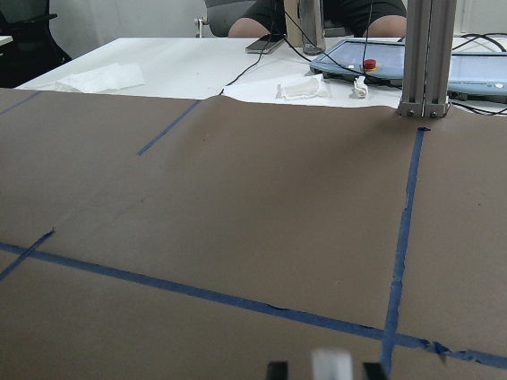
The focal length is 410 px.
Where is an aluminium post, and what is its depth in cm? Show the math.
Location: (425, 30)
Edges: (407, 31), (453, 34)
Size in pixels = √((453 − 407)² + (34 − 31)²) = 46 px
Actual size ≈ 5.9 cm
Depth = focal length × actual size / size in pixels = 410 × 5.9 / 46 = 52.6 cm
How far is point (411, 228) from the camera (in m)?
0.43
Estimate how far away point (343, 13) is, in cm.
153.1
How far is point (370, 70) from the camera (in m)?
0.99
